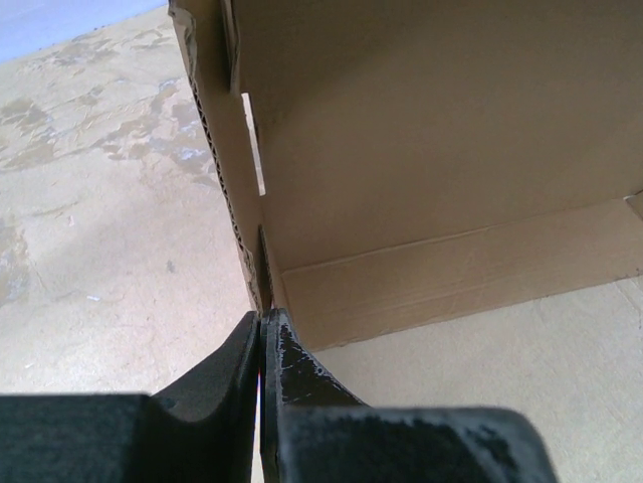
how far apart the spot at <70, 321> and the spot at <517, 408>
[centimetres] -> I'd say 27.0 centimetres.
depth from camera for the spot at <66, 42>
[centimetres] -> It's about 44.2 centimetres away.
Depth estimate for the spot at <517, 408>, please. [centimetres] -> The depth is 24.0 centimetres.
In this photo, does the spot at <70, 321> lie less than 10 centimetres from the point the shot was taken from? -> No.
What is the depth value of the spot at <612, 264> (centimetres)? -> Somewhere near 29.3 centimetres.
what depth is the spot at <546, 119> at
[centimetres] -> That's 24.8 centimetres.
